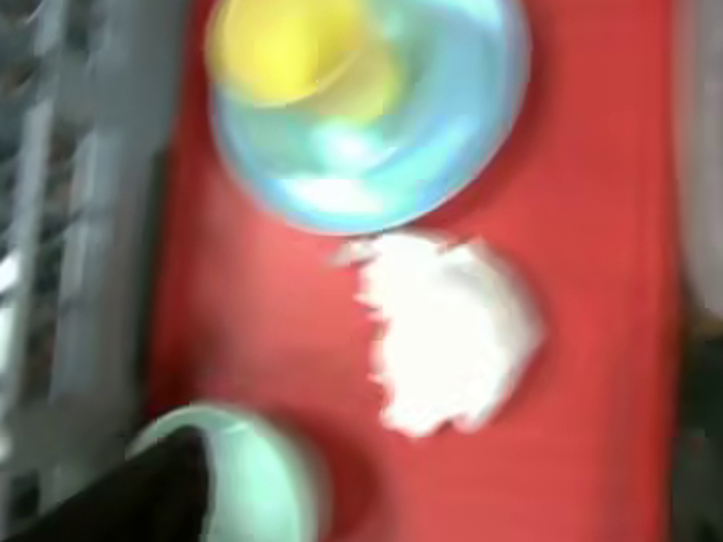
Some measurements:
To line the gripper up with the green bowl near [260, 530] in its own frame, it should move 9.8 cm left and 22.8 cm down.
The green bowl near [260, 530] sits 30.4 cm from the gripper's fingertips.
